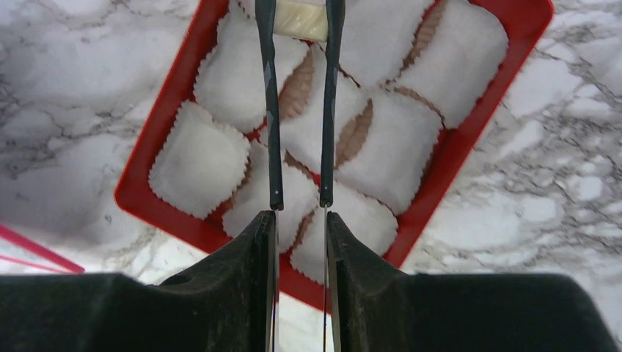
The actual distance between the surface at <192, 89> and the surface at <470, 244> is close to 26.6 cm.
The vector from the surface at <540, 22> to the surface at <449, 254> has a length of 18.7 cm.
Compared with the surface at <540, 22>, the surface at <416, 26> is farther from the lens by 3.9 cm.
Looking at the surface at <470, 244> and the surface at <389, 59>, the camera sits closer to the surface at <389, 59>.
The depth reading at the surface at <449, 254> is 28.1 cm.
